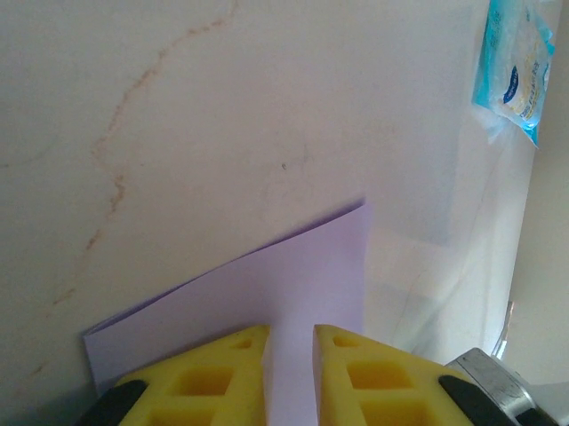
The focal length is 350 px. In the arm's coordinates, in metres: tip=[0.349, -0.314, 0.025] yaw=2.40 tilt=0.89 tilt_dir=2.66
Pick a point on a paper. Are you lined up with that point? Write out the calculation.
Paper: pixel (299, 283)
Where the gripper would land, going straight down: (267, 330)
Offset right in the image ≈ 0.014 m
Offset up in the image ≈ 0.010 m
Image right, in the arm's axes = (cos(yaw), sin(yaw)) = (cos(2.40), sin(2.40)) = (-0.737, 0.675)
Image up, in the arm's axes = (-sin(yaw), cos(yaw)) = (-0.675, -0.737)
Move = offset right × image right + offset up × image up = 0.014 × (-0.737, 0.675) + 0.010 × (-0.675, -0.737) = (-0.017, 0.002) m
New position = tip + move = (0.349, -0.314) + (-0.017, 0.002) = (0.332, -0.312) m
Length of the move = √((-0.017)² + 0.002²) = 0.017 m
Lined up (within 0.02 m)? 0.017 < 0.02, so yes
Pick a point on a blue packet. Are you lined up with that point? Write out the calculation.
Blue packet: pixel (512, 75)
Where the gripper would land, going straight down: (267, 330)
Offset right in the image ≈ 0.219 m
Offset up in the image ≈ 0.087 m
Image right, in the arm's axes = (cos(yaw), sin(yaw)) = (cos(2.40), sin(2.40)) = (-0.737, 0.675)
Image up, in the arm's axes = (-sin(yaw), cos(yaw)) = (-0.675, -0.737)
Move = offset right × image right + offset up × image up = 0.219 × (-0.737, 0.675) + 0.087 × (-0.675, -0.737) = (-0.220, 0.084) m
New position = tip + move = (0.349, -0.314) + (-0.220, 0.084) = (0.129, -0.230) m
Length of the move = √((-0.220)² + 0.084²) = 0.235 m
Lined up (within 0.02 m)? 0.235 ≥ 0.02, so no
